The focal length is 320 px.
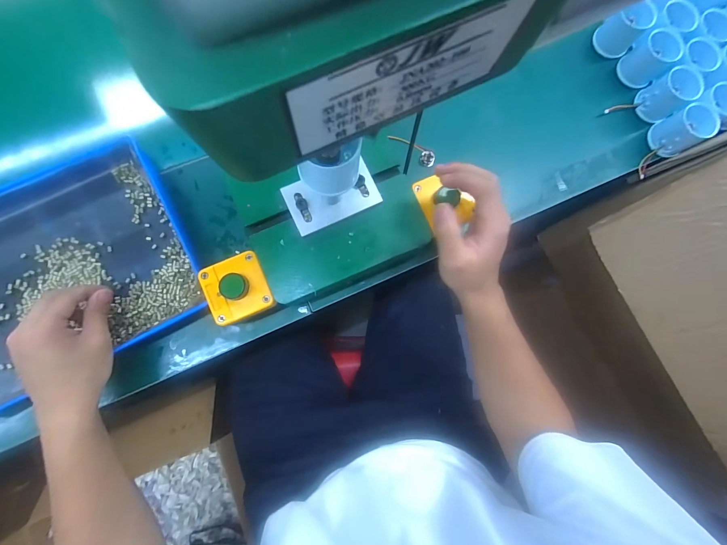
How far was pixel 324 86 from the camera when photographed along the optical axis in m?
0.084

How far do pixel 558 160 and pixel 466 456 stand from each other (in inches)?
17.75

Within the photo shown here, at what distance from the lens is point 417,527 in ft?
1.022

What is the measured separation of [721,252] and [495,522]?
439mm

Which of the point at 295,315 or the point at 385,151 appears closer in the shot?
the point at 385,151

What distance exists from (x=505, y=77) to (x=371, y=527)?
608 millimetres

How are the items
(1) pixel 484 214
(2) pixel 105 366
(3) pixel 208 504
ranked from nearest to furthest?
(1) pixel 484 214, (2) pixel 105 366, (3) pixel 208 504

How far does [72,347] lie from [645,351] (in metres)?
0.684

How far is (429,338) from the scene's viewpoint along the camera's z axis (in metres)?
0.550

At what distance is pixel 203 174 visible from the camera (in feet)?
1.413

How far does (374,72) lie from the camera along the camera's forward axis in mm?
88

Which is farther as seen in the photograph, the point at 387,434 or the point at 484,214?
the point at 387,434

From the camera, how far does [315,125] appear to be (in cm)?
10.0

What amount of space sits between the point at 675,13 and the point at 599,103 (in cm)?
14.1

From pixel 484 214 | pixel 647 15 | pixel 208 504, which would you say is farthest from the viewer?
pixel 208 504

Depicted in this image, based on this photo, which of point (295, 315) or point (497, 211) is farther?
point (295, 315)

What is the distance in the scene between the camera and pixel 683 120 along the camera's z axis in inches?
17.33

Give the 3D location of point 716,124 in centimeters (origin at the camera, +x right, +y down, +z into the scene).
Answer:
(48.1, -20.2, 43.9)

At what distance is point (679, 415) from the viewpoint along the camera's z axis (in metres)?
0.429

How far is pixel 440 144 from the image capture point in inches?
18.05

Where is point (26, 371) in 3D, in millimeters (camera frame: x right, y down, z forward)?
(-321, 94, 306)

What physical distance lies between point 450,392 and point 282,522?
28.9cm

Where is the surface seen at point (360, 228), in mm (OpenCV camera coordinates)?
(-3, -50, 360)
